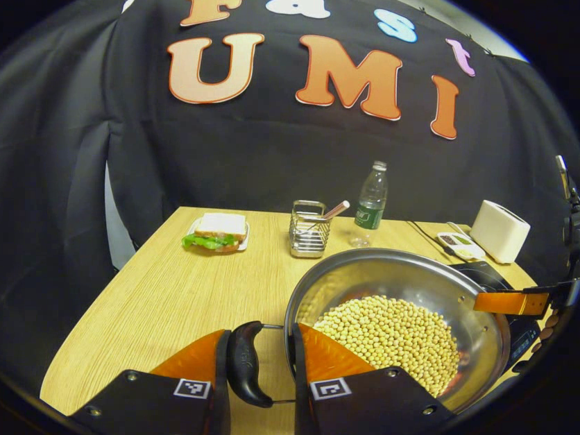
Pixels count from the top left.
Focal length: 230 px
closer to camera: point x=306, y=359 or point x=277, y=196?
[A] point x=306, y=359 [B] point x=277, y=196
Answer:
A
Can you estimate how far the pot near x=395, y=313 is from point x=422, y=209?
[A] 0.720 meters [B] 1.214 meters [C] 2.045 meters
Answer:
A
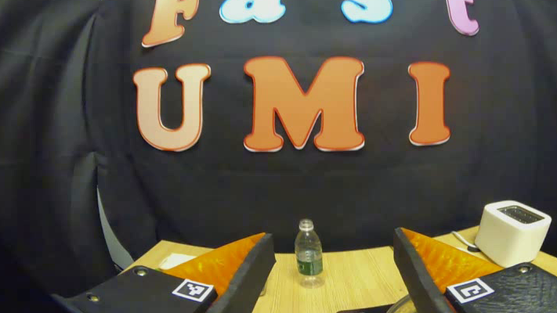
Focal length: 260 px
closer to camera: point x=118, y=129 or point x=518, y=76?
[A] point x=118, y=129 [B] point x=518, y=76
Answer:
B
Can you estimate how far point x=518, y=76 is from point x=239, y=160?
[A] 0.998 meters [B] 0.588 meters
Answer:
A
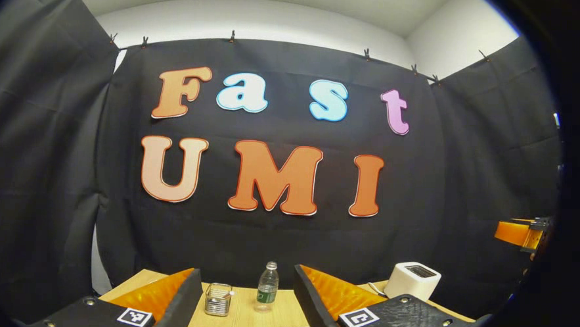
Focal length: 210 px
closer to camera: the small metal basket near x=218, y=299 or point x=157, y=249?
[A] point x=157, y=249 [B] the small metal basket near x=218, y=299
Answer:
B
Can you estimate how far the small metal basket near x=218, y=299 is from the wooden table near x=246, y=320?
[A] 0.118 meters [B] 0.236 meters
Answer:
A
